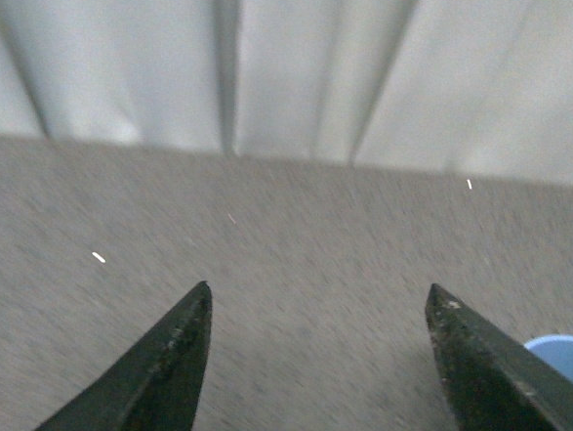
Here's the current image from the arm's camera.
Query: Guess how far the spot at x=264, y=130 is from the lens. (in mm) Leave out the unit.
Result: 386
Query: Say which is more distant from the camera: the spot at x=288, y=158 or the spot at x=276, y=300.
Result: spot at x=288, y=158
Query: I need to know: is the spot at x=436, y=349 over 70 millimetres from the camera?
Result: yes
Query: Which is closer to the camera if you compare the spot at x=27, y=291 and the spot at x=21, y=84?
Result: spot at x=27, y=291
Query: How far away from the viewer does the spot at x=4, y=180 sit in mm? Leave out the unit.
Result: 332
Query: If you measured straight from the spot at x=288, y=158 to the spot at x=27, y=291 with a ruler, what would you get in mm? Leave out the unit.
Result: 255
